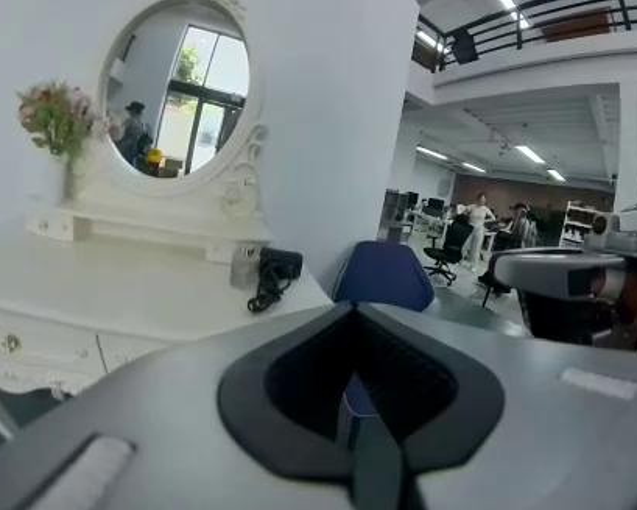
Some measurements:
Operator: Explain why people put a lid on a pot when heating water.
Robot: A lid traps heat and steam, so the water comes to a boil faster.
Operator: the surface at 449,70 or the container @ 245,262 nearer to camera
Robot: The container @ 245,262
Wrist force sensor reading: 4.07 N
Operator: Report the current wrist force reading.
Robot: The wrist force sensor reads 4.07 N.
Operator: Taking 600 centimetres as the threshold, is the surface at 432,147 beyond it from the camera? True or false?
Robot: False
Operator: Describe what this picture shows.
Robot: A gripper's camera looks over a white vanity with an ornate mirror and flowers, with a bright office space and people in the background.
Operator: Is the gap between the camera and the surface at 218,329 smaller than 20 centimetres? True or false?
Robot: False
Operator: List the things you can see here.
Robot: I can see a white dressing table with an oval mirror, a vase of flowers, a black object with a cord, a blue chair, office chairs, shelves, people and a dark gripper.
Operator: How much distance separates the camera from the dryer @ 274,269?
Robot: Approximately 59.6 centimetres
